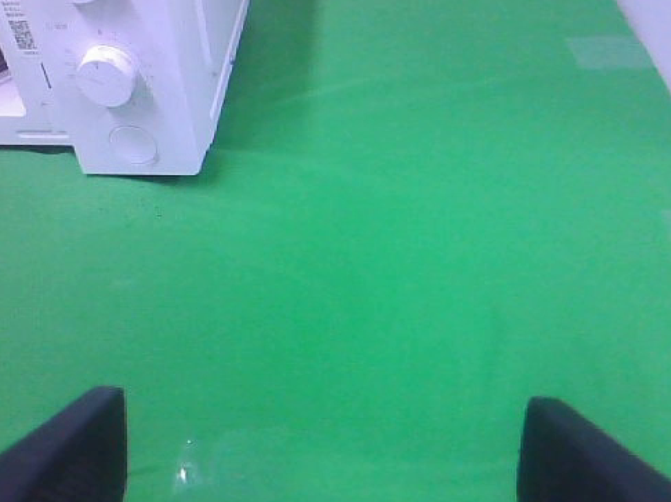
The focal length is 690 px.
In reality, the round button @ column 131, row 144 is 3.3 cm wide.
A string stretched from the microwave @ column 101, row 54 to the round button @ column 131, row 144 would measure 7.7 cm.
